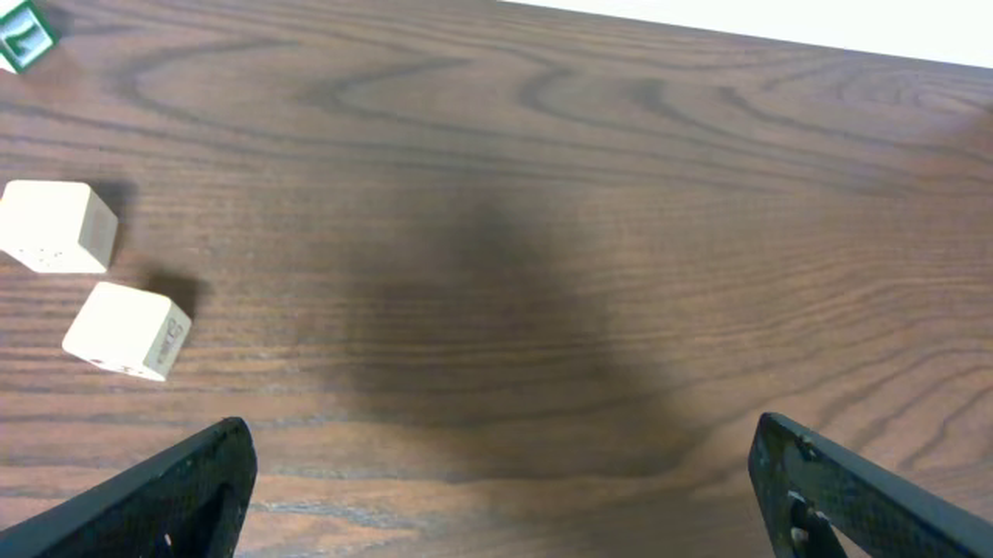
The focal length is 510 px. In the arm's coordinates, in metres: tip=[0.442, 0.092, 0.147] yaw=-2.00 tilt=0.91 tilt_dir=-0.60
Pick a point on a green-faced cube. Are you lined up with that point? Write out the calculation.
Green-faced cube: at (28, 39)
Going straight down, the gripper lands at: (420, 500)
Gap right in the picture: about -0.224 m
Gap up in the picture: about 0.218 m
Picture right, in the arm's axes = (cos(yaw), sin(yaw)) = (cos(-2.00), sin(-2.00)) = (-0.416, -0.909)
Picture up, in the arm's axes = (-sin(yaw), cos(yaw)) = (0.909, -0.416)
Move = gap right * picture right + gap up * picture up = -0.224 * (-0.416, -0.909) + 0.218 * (0.909, -0.416) = (0.291, 0.113) m
Target = tip + move = (0.442, 0.092) + (0.291, 0.113) = (0.733, 0.205) m
Distance to move = sqrt(0.291^2 + 0.113^2) = 0.312 m
Lined up (within 0.02 m)? 0.312 >= 0.02, so no
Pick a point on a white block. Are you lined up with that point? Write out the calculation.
White block: at (129, 330)
Going straight down, the gripper lands at: (420, 500)
Gap right in the picture: about -0.126 m
Gap up in the picture: about 0.059 m
Picture right, in the arm's axes = (cos(yaw), sin(yaw)) = (cos(-2.00), sin(-2.00)) = (-0.416, -0.909)
Picture up, in the arm's axes = (-sin(yaw), cos(yaw)) = (0.909, -0.416)
Move = gap right * picture right + gap up * picture up = -0.126 * (-0.416, -0.909) + 0.059 * (0.909, -0.416) = (0.106, 0.090) m
Target = tip + move = (0.442, 0.092) + (0.106, 0.090) = (0.548, 0.182) m
Distance to move = sqrt(0.106^2 + 0.090^2) = 0.139 m
Lined up (within 0.02 m)? 0.139 >= 0.02, so no
